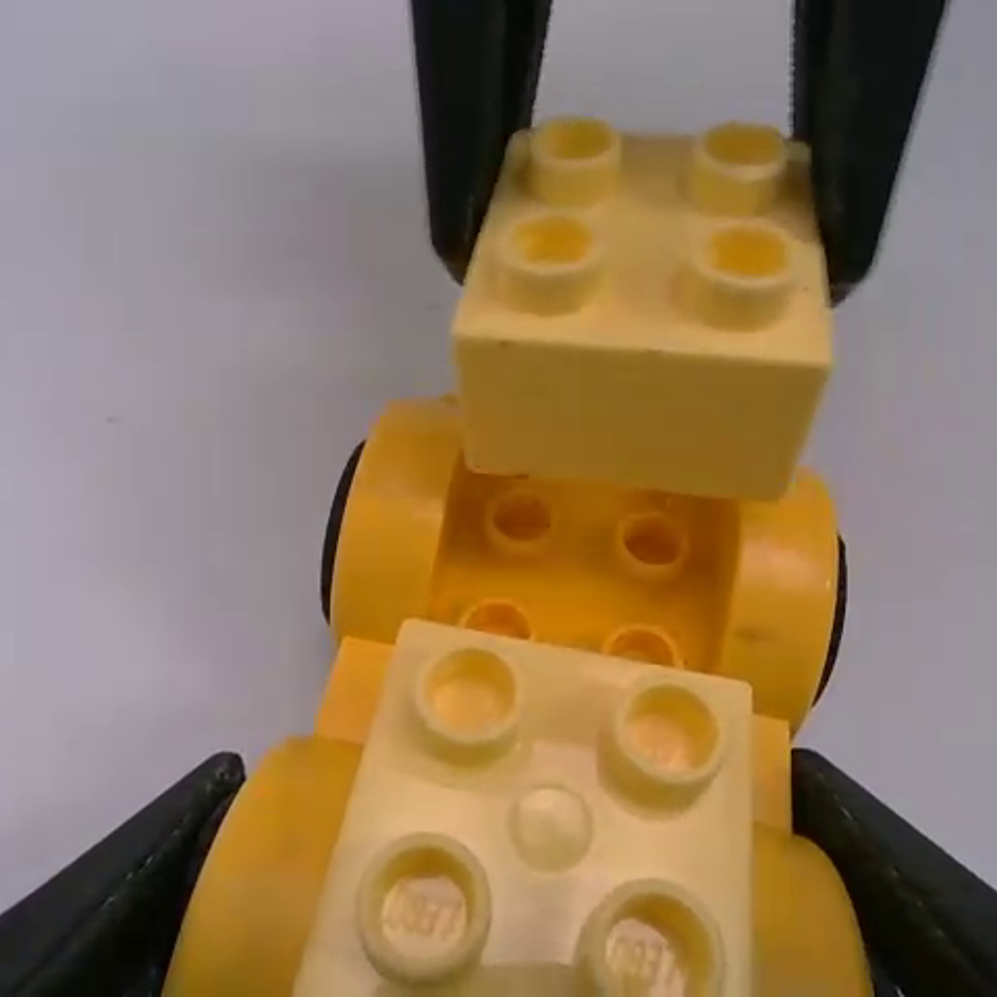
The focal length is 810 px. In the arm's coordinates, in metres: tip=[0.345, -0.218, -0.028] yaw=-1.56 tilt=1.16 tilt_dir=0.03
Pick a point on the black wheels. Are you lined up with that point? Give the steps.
Black wheels: at (838, 632)
Where the gripper would land if it went straight down: (501, 800)
Gap right in the picture ≈ 0.040 m
Gap up in the picture ≈ 0.016 m
Picture right, in the arm's axes = (cos(yaw), sin(yaw)) = (cos(-1.56), sin(-1.56)) = (0.011, -1.000)
Picture up, in the arm's axes = (-sin(yaw), cos(yaw)) = (1.000, 0.011)
Move = gap right · picture right + gap up · picture up = 0.040 · (0.011, -1.000) + 0.016 · (1.000, 0.011) = (0.016, -0.040) m
Target = tip + move = (0.345, -0.218) + (0.016, -0.040) = (0.361, -0.258) m
Distance to move = √(0.016² + (-0.040)²) = 0.043 m
Lined up (within 0.02 m)? 0.043 ≥ 0.02, so no
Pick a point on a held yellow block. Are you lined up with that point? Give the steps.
Held yellow block: at (636, 408)
Where the gripper would land if it went straight down: (501, 800)
Gap right in the picture ≈ 0.014 m
Gap up in the picture ≈ 0.019 m
Picture right, in the arm's axes = (cos(yaw), sin(yaw)) = (cos(-1.56), sin(-1.56)) = (0.011, -1.000)
Picture up, in the arm's axes = (-sin(yaw), cos(yaw)) = (1.000, 0.011)
Move = gap right · picture right + gap up · picture up = 0.014 · (0.011, -1.000) + 0.019 · (1.000, 0.011) = (0.019, -0.014) m
Target = tip + move = (0.345, -0.218) + (0.019, -0.014) = (0.364, -0.232) m
Distance to move = √(0.019² + (-0.014)²) = 0.024 m
Lined up (within 0.02 m)? 0.024 ≥ 0.02, so no
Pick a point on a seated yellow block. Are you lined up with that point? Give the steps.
Seated yellow block: at (547, 817)
Where the gripper would land if it went straight down: (501, 800)
Gap right in the picture ≈ 0.005 m
Gap up in the picture ≈ -0.013 m
Picture right, in the arm's axes = (cos(yaw), sin(yaw)) = (cos(-1.56), sin(-1.56)) = (0.011, -1.000)
Picture up, in the arm's axes = (-sin(yaw), cos(yaw)) = (1.000, 0.011)
Move = gap right · picture right + gap up · picture up = 0.005 · (0.011, -1.000) + (-0.013) · (1.000, 0.011) = (-0.013, -0.005) m
Target = tip + move = (0.345, -0.218) + (-0.013, -0.005) = (0.332, -0.223) m
Distance to move = √((-0.013)² + (-0.005)²) = 0.014 m
Lined up (within 0.02 m)? 0.014 < 0.02, so yes
